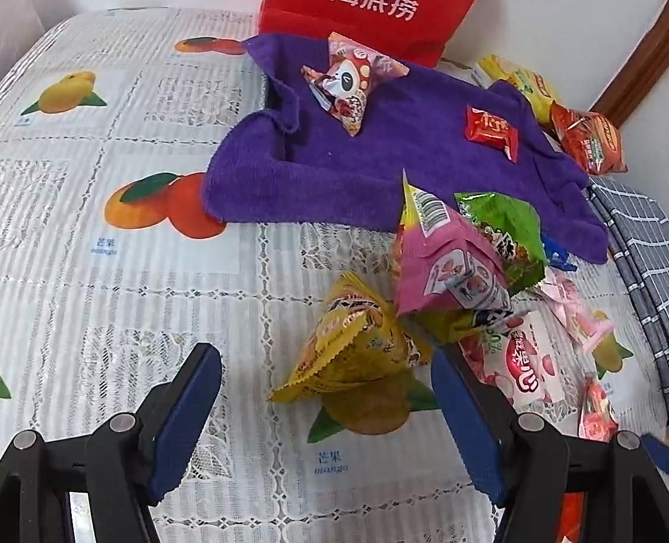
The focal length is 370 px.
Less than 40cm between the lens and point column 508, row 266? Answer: yes
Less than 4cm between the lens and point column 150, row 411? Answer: no
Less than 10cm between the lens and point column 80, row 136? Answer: no
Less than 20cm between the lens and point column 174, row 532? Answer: yes
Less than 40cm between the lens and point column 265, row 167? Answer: yes
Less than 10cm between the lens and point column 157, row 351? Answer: no
